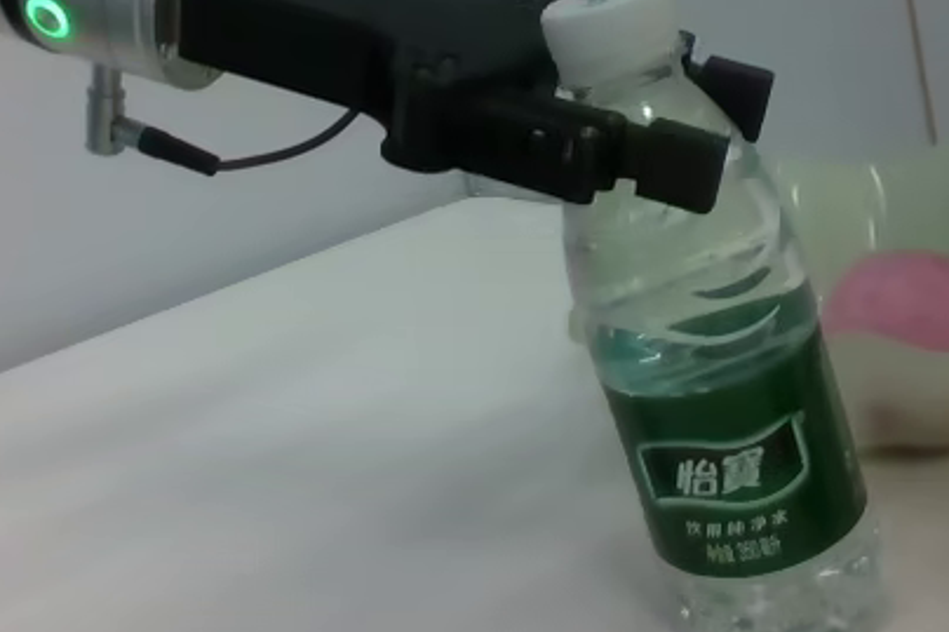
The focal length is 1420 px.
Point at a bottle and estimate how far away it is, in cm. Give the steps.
Location: (696, 308)
Edge pixels: (596, 359), (806, 285)
Apparent span = √((806 − 596)² + (359 − 285)²) = 223 px
Real span ≈ 5.6 cm
Depth = focal length × real span ÷ apparent span = 1420 × 5.6 ÷ 223 = 35.7 cm
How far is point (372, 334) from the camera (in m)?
0.720
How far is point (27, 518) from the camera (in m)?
0.588
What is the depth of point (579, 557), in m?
0.449
